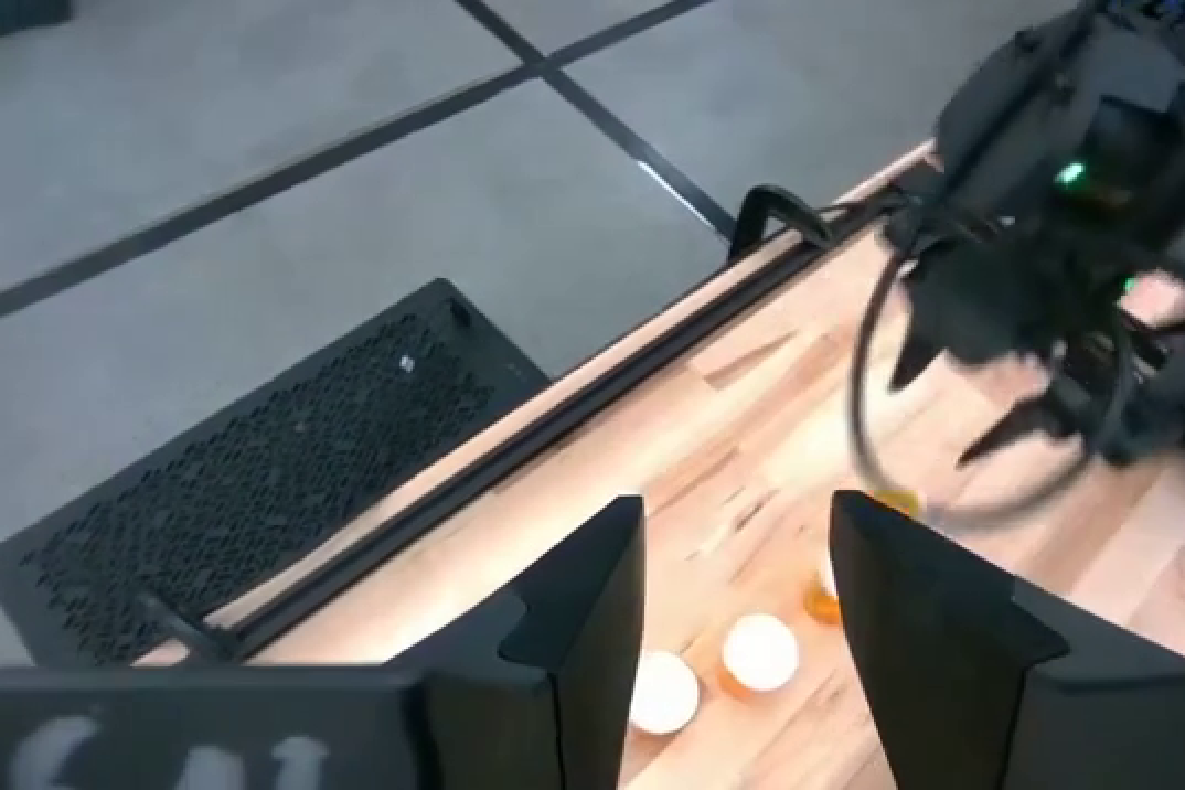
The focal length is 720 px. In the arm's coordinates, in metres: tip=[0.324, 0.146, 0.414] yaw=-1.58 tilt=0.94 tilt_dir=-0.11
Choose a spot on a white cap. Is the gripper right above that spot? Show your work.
White cap: at (665, 689)
Going straight down, the gripper lands at: (602, 785)
Error right in the image: about 0.033 m
Error up in the image: about 0.046 m
Image right, in the arm's axes = (cos(yaw), sin(yaw)) = (cos(-1.58), sin(-1.58)) = (-0.009, -1.000)
Image up, in the arm's axes = (-sin(yaw), cos(yaw)) = (1.000, -0.009)
Move = error right * image right + error up * image up = 0.033 * (-0.009, -1.000) + 0.046 * (1.000, -0.009) = (0.046, -0.033) m
New position = tip + move = (0.324, 0.146) + (0.046, -0.033) = (0.370, 0.113) m
Distance to move = sqrt(0.046^2 + (-0.033)^2) = 0.057 m
Lined up (within 0.02 m)? 0.057 >= 0.02, so no
